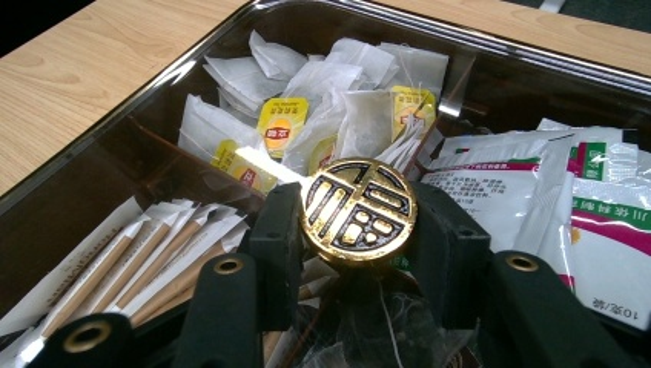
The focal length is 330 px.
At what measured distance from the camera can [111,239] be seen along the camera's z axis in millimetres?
142

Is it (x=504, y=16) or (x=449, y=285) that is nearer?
(x=449, y=285)

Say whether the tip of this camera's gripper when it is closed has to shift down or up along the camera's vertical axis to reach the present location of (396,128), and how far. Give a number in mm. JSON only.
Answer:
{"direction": "up", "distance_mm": 33}

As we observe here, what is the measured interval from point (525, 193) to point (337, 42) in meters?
0.129

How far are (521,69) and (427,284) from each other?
0.136m

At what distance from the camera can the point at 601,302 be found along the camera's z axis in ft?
0.377

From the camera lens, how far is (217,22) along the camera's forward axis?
0.296 metres

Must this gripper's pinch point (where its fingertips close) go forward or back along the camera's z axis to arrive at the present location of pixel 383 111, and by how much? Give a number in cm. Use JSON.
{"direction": "forward", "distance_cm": 4.8}

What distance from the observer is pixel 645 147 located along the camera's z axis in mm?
150

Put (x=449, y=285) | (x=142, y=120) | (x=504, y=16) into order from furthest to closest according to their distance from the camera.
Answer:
(x=504, y=16), (x=142, y=120), (x=449, y=285)

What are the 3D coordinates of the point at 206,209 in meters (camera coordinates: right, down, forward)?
(-0.054, 0.012, 0.152)

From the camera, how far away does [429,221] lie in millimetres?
79

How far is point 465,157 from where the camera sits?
16.7cm

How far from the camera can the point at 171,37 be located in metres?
0.287

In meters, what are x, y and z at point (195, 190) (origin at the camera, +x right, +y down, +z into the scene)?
(-0.061, 0.003, 0.158)

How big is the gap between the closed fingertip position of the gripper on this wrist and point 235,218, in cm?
5.7

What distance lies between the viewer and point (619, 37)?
24.9cm

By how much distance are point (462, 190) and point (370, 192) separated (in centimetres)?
8.2

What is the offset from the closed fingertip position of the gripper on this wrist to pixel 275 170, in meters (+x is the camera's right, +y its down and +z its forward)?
(-0.030, -0.012, 0.034)

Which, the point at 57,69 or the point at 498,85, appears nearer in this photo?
the point at 498,85

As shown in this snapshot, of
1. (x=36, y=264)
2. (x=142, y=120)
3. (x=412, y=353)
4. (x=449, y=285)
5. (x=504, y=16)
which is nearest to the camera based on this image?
(x=449, y=285)

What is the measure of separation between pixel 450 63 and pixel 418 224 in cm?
12.7

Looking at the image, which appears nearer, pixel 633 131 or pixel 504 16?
pixel 633 131

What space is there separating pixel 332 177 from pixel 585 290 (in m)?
0.104

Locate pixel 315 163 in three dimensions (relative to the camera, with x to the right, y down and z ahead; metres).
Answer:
(-0.004, -0.009, 0.145)

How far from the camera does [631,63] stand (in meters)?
0.234
